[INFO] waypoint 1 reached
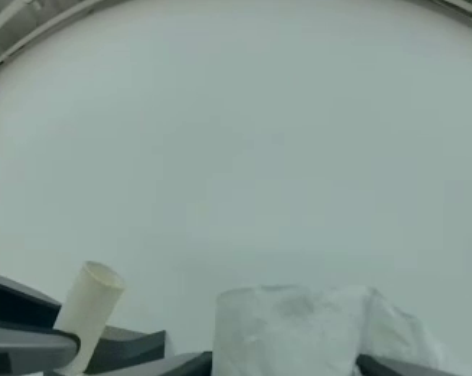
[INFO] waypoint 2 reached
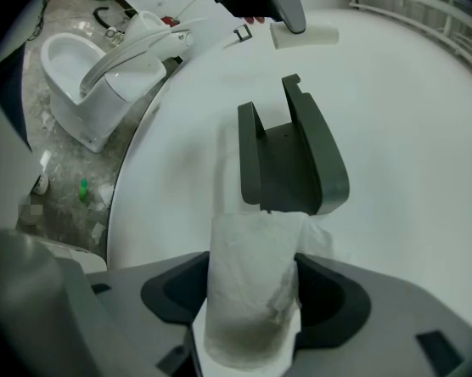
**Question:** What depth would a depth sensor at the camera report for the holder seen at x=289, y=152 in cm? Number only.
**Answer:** 18.5

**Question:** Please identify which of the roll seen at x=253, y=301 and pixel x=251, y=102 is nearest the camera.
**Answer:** roll seen at x=253, y=301

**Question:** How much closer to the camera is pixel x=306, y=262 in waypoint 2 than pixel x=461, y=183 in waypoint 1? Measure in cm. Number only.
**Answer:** 20.9

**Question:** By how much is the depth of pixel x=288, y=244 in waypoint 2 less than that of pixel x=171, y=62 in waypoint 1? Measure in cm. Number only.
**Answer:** 43.7

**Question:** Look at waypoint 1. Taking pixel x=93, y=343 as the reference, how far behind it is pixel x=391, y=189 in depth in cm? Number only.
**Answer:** 13.6

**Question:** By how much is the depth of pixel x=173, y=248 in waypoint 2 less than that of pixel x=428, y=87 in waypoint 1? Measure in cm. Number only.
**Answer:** 11.4

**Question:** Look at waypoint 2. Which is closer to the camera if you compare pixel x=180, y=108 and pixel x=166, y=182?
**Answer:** pixel x=166, y=182

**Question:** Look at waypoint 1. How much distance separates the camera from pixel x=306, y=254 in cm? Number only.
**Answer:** 25.9

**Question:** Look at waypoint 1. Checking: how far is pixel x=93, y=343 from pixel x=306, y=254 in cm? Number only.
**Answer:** 25.3

